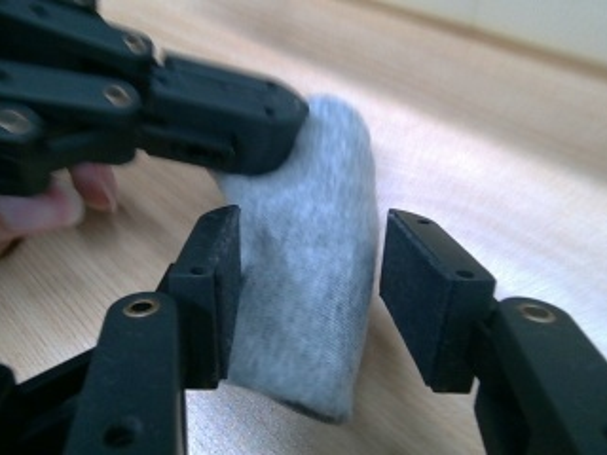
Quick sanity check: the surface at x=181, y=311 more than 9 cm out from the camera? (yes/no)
No.
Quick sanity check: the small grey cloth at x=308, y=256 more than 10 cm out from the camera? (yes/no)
No.
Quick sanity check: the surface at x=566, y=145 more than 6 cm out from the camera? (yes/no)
Yes.
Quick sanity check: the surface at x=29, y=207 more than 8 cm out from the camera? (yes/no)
Yes.
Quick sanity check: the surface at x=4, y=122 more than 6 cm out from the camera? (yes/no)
Yes.
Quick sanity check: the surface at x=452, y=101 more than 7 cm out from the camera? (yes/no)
Yes.
